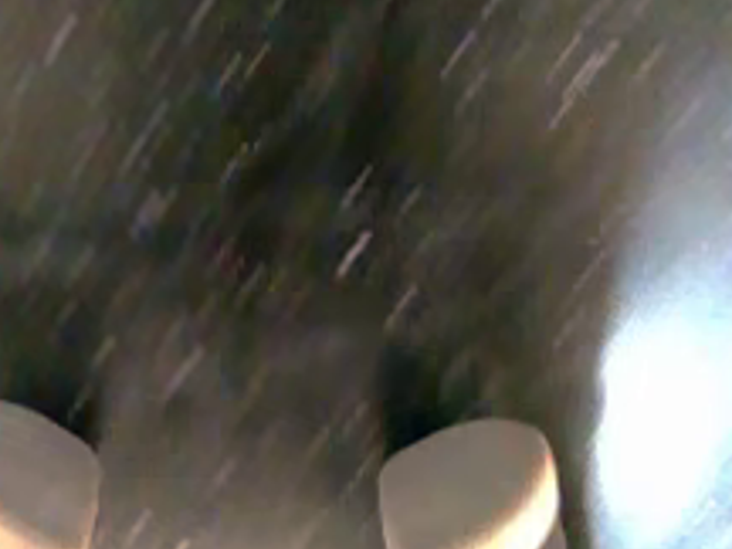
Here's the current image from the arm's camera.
From the lens, pixel [567, 367] is about nine centimetres away.
Pixel [245, 543] lies at roughly nine centimetres from the camera.
The range from the camera to pixel [513, 415] is nine centimetres.
Going straight from pixel [642, 442] to pixel [567, 367] covers one centimetre.
The distance from the camera to pixel [615, 252] is nine centimetres.
